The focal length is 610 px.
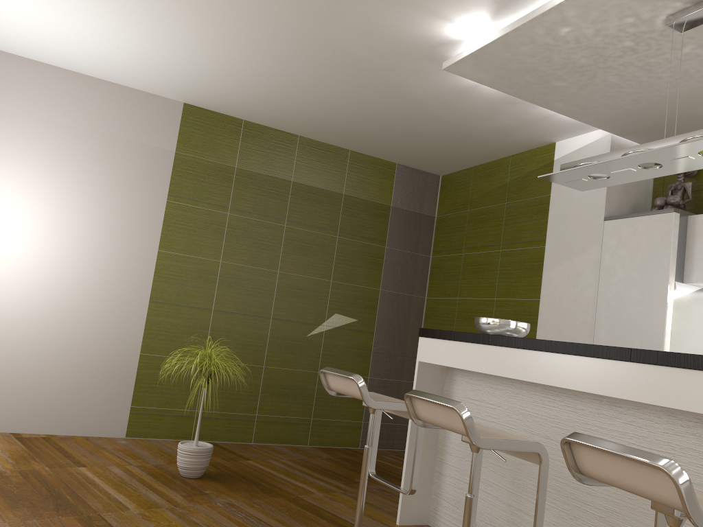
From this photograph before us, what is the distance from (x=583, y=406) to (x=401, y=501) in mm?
1300

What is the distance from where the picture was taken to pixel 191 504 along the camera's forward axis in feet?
11.0

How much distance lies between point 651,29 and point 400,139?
256 centimetres

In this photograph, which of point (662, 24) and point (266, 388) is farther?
point (266, 388)

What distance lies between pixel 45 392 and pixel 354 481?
238 cm

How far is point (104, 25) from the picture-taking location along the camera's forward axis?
384cm

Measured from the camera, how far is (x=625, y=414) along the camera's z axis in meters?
2.53

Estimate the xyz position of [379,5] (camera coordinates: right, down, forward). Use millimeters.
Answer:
(146, -1349, 3186)

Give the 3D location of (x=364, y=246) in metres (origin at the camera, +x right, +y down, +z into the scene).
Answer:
(0.13, -0.17, 5.78)

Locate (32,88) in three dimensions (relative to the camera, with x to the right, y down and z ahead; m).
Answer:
(-2.40, -1.32, 4.58)

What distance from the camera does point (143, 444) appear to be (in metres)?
4.61

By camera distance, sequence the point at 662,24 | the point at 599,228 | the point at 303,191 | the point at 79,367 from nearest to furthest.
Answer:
the point at 662,24 → the point at 599,228 → the point at 79,367 → the point at 303,191

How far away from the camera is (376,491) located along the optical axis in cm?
418

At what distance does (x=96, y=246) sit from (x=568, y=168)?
3497 millimetres

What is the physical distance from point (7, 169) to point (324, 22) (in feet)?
8.78

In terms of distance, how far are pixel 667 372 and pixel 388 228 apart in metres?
3.88

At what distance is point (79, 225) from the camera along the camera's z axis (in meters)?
4.68

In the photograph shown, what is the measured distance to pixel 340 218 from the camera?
5.68m

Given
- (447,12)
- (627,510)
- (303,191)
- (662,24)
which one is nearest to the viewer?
(627,510)

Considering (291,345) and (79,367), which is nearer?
(79,367)

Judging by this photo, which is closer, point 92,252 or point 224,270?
point 92,252

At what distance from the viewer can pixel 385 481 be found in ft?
10.6

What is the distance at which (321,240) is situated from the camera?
5583 mm
